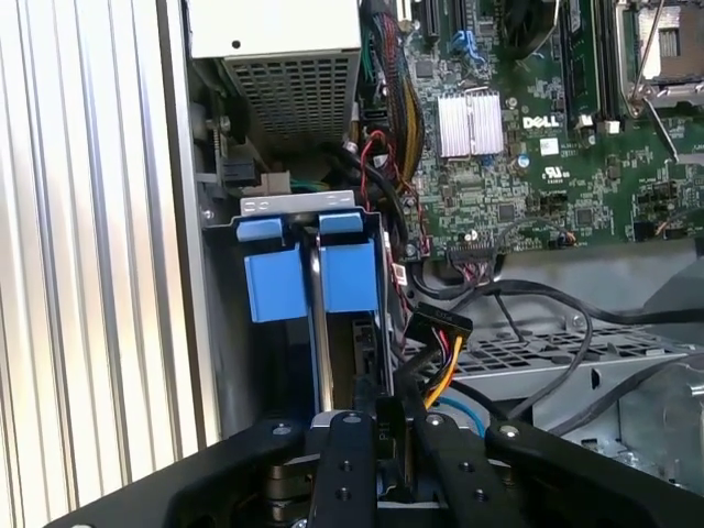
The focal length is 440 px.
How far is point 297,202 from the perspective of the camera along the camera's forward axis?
170 mm

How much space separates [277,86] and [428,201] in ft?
0.502

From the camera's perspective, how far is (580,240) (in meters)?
0.318

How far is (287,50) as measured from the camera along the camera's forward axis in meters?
0.159

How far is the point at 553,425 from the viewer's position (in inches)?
9.30

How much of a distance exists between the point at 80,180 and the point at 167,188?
63mm

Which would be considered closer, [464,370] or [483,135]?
[464,370]

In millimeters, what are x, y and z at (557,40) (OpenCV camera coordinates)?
(148, -166, 311)

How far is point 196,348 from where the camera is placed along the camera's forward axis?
16.2 cm

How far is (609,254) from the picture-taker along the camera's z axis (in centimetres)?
33.1

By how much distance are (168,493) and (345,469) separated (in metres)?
0.035

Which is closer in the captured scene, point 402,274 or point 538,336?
point 402,274

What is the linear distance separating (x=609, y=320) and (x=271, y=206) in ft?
0.845

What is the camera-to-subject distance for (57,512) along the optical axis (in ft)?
1.073

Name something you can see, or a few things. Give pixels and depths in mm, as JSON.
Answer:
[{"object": "disk", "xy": [350, 277], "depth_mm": 172}]

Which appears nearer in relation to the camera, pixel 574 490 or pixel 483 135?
pixel 574 490

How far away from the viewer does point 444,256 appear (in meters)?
0.311

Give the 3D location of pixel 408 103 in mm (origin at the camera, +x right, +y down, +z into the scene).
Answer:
(31, -92, 240)
